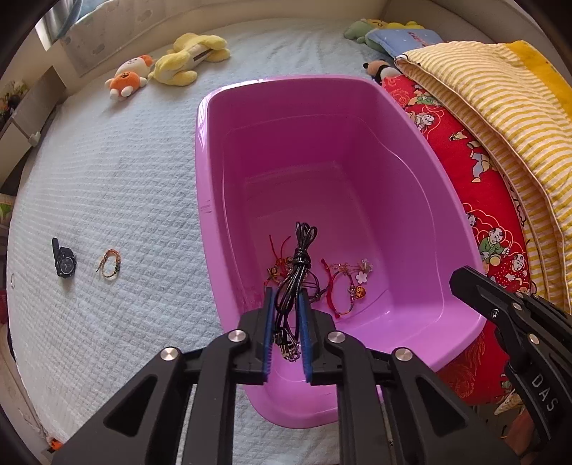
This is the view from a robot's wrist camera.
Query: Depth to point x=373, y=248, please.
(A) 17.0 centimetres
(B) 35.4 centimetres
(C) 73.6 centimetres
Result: (B) 35.4 centimetres
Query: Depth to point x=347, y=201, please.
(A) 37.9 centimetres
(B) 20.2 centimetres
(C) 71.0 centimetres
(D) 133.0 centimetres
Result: (A) 37.9 centimetres
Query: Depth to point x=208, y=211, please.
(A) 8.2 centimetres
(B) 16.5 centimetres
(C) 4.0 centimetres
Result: (B) 16.5 centimetres
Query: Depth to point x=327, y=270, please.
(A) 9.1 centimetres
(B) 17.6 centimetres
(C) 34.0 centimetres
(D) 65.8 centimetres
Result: (C) 34.0 centimetres
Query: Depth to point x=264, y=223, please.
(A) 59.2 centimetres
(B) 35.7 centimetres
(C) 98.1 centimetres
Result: (B) 35.7 centimetres
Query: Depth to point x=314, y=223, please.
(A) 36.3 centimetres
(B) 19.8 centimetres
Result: (A) 36.3 centimetres
